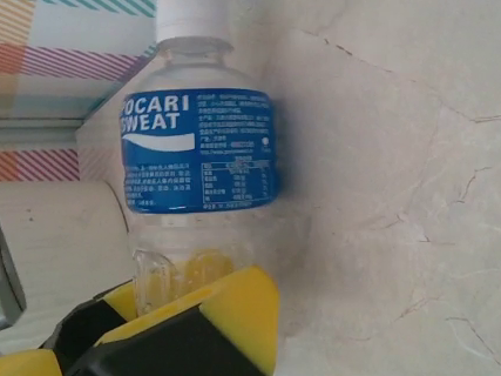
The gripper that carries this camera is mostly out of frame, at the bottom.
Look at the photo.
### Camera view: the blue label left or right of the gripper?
left

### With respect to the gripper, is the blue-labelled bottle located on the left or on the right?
left

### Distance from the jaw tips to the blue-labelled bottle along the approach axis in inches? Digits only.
3.8

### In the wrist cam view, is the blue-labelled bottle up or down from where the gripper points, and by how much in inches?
0.9 up

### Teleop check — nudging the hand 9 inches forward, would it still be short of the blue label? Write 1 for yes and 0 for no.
0

